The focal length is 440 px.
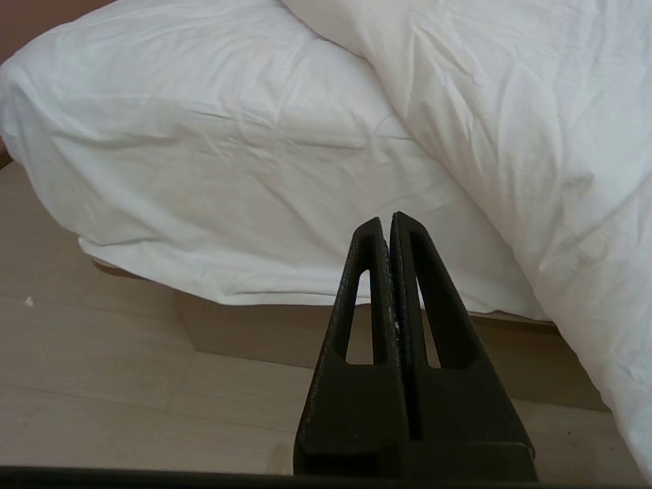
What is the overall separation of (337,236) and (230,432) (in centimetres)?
43.3

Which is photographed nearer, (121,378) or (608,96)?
(608,96)

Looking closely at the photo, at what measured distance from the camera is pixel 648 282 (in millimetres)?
308

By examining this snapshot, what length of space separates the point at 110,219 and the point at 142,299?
430mm

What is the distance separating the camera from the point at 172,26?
1.930 ft

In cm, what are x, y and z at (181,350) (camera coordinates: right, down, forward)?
(-28.4, 20.9, 88.7)

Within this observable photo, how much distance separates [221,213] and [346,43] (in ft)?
0.830

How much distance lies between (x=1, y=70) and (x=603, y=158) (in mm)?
664

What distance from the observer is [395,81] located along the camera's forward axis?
1.448 feet

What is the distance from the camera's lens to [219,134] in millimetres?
500

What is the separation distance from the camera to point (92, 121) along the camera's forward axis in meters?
0.532

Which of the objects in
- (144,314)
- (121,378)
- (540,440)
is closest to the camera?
(540,440)

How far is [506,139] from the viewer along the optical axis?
37.3 centimetres

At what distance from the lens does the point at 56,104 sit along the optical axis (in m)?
0.534

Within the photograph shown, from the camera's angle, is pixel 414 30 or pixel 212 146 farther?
pixel 212 146

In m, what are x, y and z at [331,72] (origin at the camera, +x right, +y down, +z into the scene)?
(0.006, -0.192, 0.497)

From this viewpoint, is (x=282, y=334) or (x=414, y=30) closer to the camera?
(x=414, y=30)

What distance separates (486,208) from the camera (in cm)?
42.1

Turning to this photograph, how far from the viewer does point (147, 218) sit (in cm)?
59.2

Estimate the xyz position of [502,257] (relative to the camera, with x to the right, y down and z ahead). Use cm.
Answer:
(19.9, 1.4, 49.2)

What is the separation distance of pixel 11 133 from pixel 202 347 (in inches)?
18.77

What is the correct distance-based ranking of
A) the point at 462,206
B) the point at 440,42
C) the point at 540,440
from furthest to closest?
the point at 540,440 → the point at 462,206 → the point at 440,42

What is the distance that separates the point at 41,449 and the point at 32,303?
360 mm
